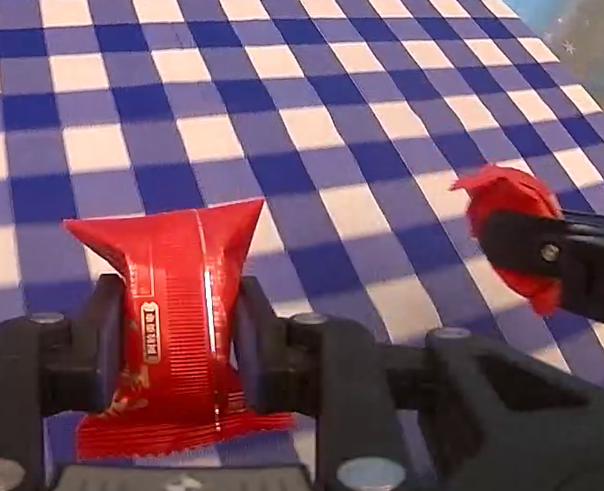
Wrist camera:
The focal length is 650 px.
- Estimate how far from the lens the spot at (180, 28) is.
A. 14.0 inches
B. 20.9 inches
- A.
- I'd like the distance from the camera to the red snack packet located at (178, 304).
A. 5.5 inches
B. 1.2 inches
C. 0.6 inches
D. 2.6 inches
- A.
- Range to the blue-and-white checked tablecloth located at (113, 17)?
A. 9.3 inches
B. 19.8 inches
C. 13.6 inches
- C.
- Estimate how far from the lens the spot at (419, 295) is.
A. 20.3 inches
B. 6.4 inches
C. 11.4 inches
- C.
- Please report the distance between the lens and the spot at (557, 390).
A. 3.3 inches
B. 1.8 inches
C. 1.0 inches
- A.
